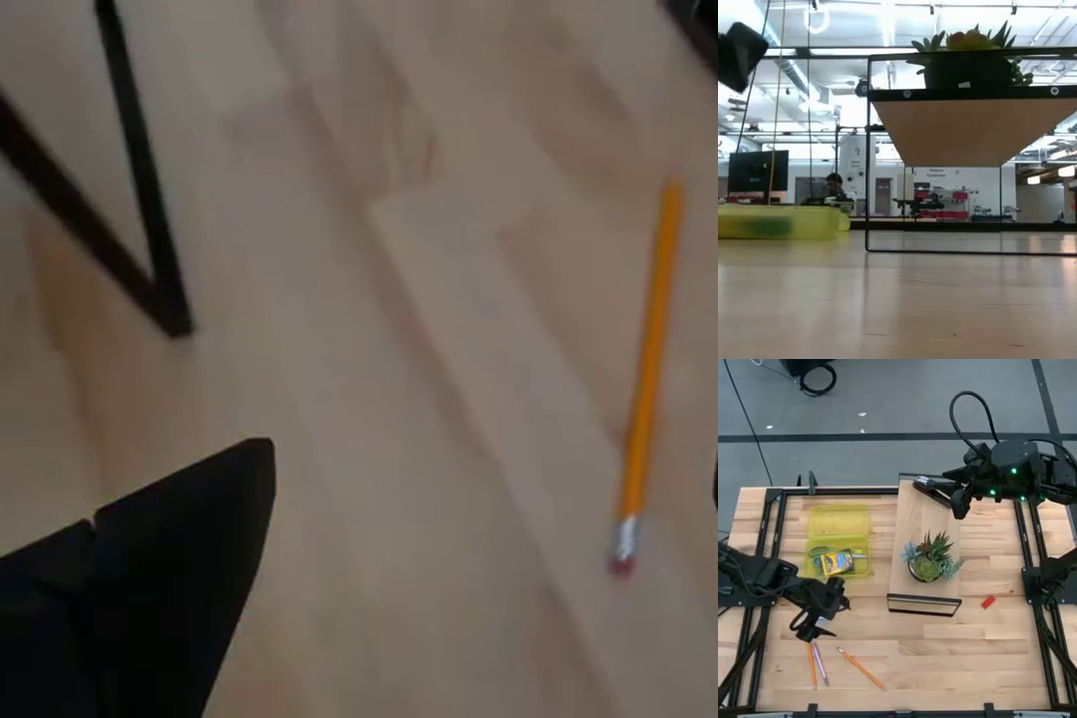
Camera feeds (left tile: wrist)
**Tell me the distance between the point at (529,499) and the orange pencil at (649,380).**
around 7 cm

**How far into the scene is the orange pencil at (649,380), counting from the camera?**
around 25 cm

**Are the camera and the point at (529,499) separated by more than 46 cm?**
nope

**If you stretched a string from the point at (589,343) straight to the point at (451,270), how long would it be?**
around 7 cm

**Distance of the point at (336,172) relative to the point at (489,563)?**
around 19 cm

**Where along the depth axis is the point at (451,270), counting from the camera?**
around 28 cm

